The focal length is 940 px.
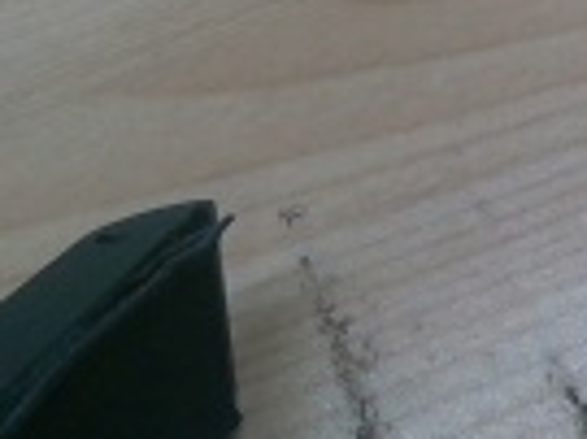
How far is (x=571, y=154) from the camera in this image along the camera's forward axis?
106 mm

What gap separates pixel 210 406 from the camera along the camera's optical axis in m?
0.091

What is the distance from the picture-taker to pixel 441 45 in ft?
0.382

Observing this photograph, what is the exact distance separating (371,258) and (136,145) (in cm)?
3.3

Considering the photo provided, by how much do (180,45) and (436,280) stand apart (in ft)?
0.151

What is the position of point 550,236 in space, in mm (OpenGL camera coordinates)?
(28, -2, -103)

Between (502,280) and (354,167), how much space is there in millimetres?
22

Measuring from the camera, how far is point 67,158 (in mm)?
122

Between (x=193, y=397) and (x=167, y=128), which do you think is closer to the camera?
(x=193, y=397)

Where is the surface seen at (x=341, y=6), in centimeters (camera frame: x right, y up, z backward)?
(0.6, 2.7, -12.2)

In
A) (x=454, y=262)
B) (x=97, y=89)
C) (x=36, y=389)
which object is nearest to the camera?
(x=36, y=389)

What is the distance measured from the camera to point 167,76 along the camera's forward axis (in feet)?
0.405

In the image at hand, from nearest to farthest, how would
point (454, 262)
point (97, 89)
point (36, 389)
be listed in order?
point (36, 389)
point (454, 262)
point (97, 89)

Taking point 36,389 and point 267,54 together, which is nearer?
point 36,389

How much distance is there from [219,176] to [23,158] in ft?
0.079

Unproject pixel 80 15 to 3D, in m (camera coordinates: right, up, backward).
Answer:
(-0.026, 0.026, -0.130)

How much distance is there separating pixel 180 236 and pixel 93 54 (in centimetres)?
5.0

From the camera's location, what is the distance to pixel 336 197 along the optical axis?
0.111 meters

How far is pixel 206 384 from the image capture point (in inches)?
3.41

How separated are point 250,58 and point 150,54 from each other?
13 millimetres

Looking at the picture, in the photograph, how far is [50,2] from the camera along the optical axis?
132 mm

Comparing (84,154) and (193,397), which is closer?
(193,397)

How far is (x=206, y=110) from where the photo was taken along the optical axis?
12.0 centimetres
